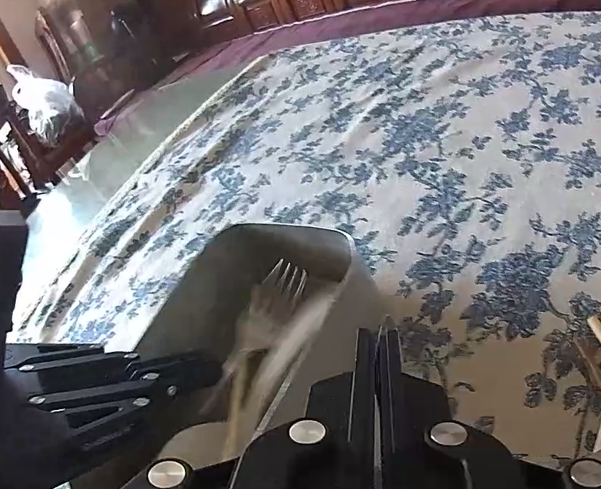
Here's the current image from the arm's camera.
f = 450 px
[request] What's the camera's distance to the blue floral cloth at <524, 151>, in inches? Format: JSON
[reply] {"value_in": 12.1}
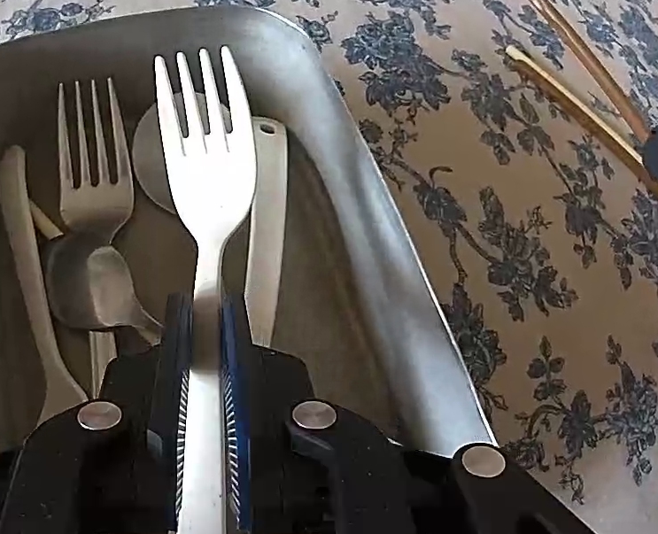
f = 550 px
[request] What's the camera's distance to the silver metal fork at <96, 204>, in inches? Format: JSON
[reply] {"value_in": 7.0}
